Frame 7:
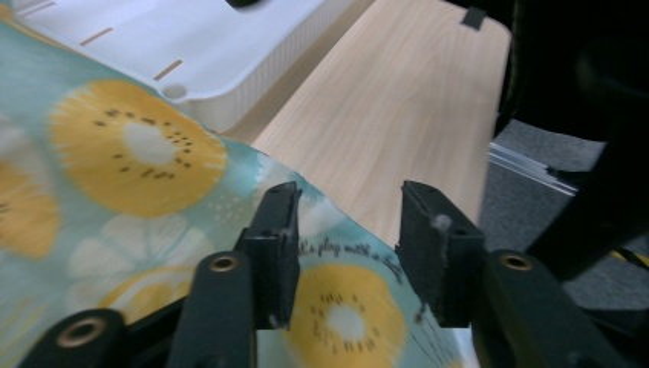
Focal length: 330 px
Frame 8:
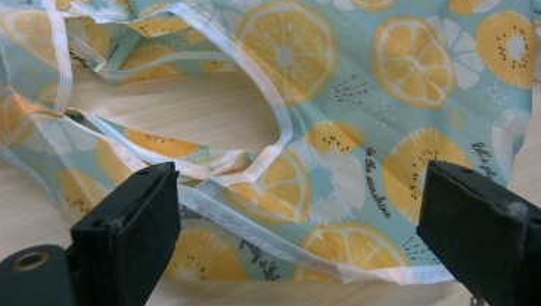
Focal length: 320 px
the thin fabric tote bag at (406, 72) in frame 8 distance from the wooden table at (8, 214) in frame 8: 21.3 centimetres
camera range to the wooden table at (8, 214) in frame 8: 14.3 centimetres
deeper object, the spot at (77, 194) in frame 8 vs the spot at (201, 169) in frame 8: the spot at (201, 169) in frame 8
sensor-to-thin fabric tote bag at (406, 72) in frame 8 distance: 18.5 centimetres
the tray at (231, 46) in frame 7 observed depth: 27.1 centimetres
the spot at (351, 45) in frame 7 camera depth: 30.4 centimetres
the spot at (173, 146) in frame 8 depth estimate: 18.4 centimetres
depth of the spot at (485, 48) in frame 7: 35.5 centimetres
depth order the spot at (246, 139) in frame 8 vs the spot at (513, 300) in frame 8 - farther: the spot at (246, 139) in frame 8
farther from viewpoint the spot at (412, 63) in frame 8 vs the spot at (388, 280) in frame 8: the spot at (412, 63) in frame 8
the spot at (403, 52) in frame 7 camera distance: 31.3 centimetres
